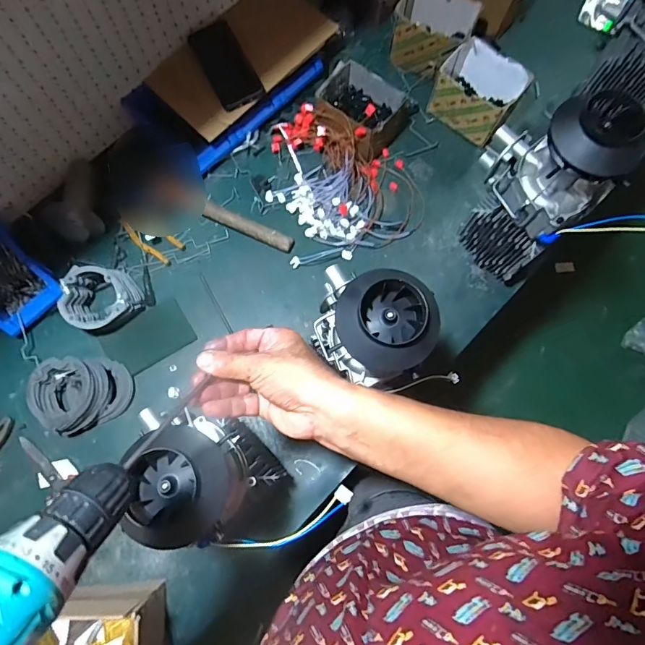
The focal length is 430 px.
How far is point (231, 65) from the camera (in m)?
0.745
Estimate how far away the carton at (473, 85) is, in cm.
81.4
